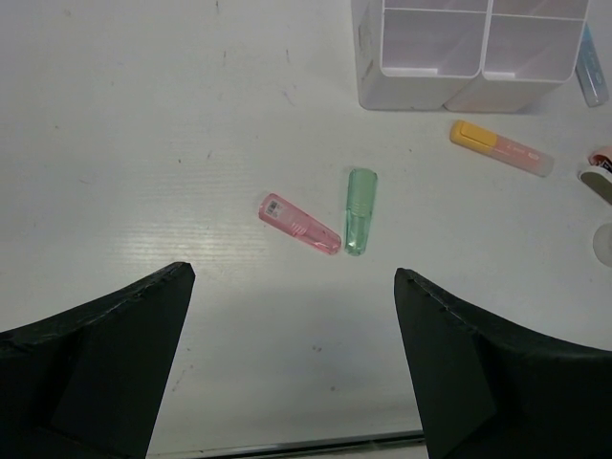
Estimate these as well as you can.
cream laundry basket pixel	not visible
pink marker (x, y)	(299, 223)
orange-and-pink marker in view	yes
